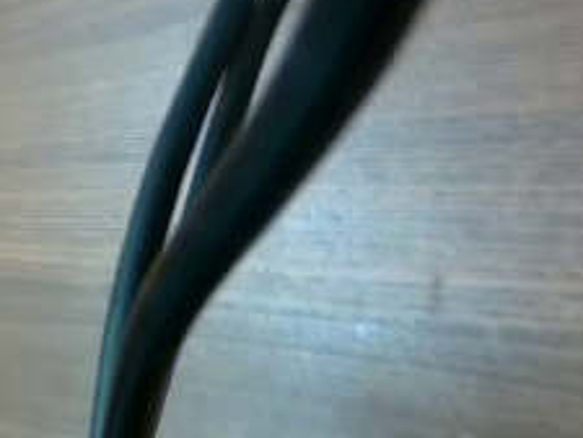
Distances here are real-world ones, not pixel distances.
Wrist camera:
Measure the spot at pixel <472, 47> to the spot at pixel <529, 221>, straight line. 5.5 centimeters
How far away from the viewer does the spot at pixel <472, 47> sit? 26.5 centimeters
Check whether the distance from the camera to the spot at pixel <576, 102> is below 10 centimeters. Nope
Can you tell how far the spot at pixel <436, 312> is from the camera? 25.9 centimeters
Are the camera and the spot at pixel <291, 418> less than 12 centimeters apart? Nope
